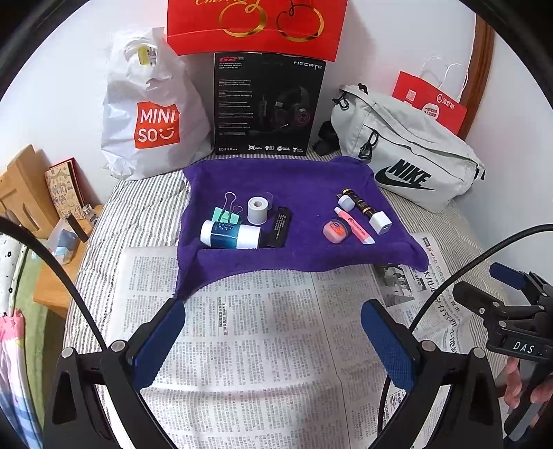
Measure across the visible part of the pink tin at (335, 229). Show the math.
Real size ≈ 3.4 cm
Endpoints: (329, 221), (344, 239)
Size in pixels = √((344 - 329)² + (239 - 221)²) = 23 px
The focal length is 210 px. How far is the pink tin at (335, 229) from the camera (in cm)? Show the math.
Distance from the camera = focal length · real size / size in pixels = 210 · 3.4 / 23 = 31.0 cm
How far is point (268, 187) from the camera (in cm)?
37.4
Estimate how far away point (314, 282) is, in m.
0.271
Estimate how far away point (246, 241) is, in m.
0.258
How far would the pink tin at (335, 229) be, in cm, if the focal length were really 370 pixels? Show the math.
Distance from the camera = focal length · real size / size in pixels = 370 · 3.4 / 23 = 54.7 cm
